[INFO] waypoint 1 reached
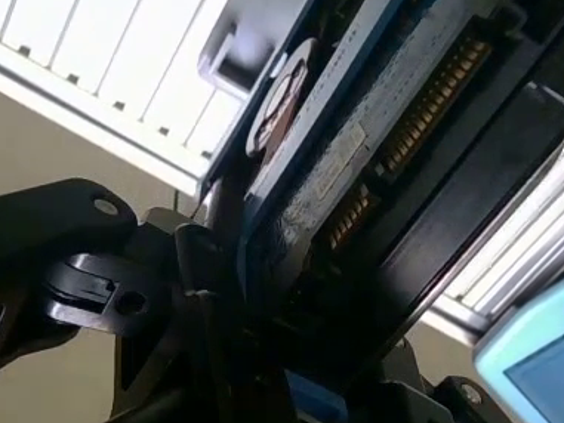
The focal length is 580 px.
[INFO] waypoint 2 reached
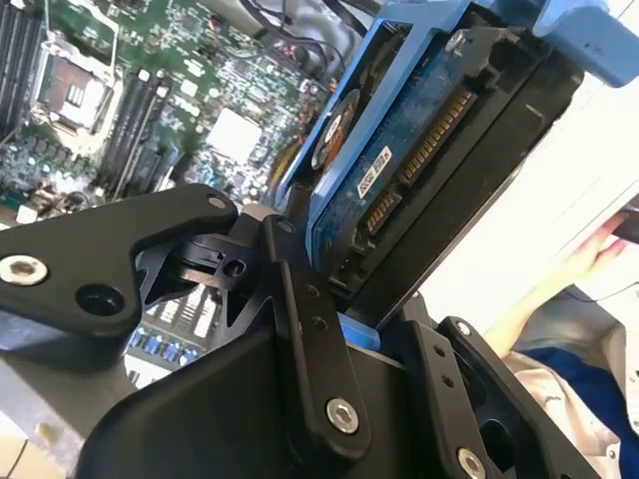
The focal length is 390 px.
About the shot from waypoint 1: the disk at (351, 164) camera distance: 11 cm
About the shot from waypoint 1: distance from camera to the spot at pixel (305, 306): 10 cm
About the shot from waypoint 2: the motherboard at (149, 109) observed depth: 41 cm
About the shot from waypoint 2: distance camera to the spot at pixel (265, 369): 7 cm
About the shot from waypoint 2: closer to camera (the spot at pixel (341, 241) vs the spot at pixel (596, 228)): the spot at pixel (341, 241)
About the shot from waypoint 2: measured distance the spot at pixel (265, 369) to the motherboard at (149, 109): 41 cm
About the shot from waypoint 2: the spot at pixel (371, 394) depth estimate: 8 cm
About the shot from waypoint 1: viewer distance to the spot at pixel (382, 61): 11 cm
